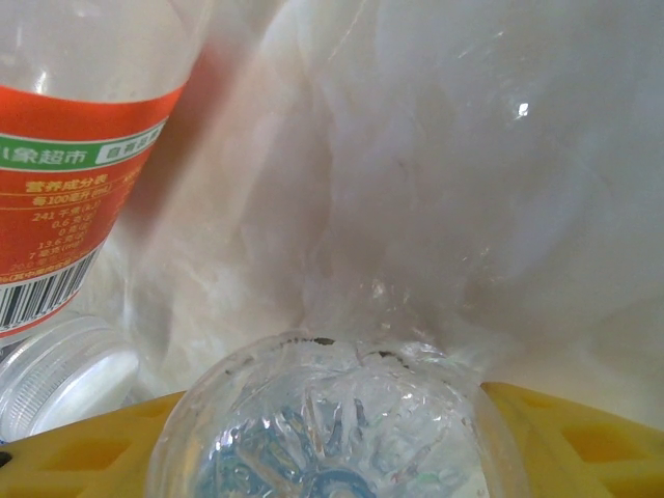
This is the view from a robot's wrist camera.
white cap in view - 1
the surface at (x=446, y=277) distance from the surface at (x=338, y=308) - 1.2 in
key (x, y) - no key visible
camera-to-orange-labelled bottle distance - 2.6 in
